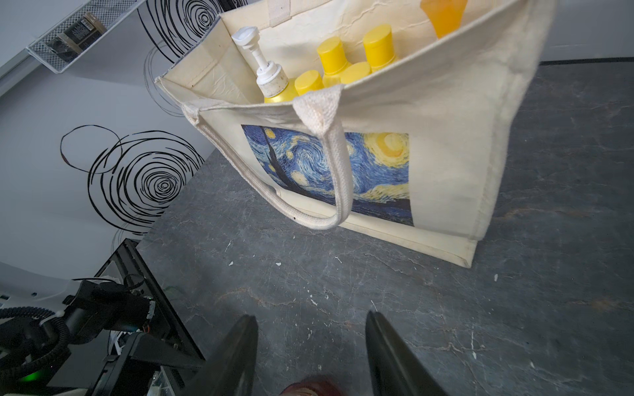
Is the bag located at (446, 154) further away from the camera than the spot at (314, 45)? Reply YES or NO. NO
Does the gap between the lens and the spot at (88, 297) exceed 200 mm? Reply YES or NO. YES
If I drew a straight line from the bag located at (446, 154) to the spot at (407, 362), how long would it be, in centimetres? 14.7 cm
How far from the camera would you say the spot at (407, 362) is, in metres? 0.066 m
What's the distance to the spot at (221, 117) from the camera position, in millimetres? 243 mm
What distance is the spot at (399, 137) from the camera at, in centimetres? 18.7 cm
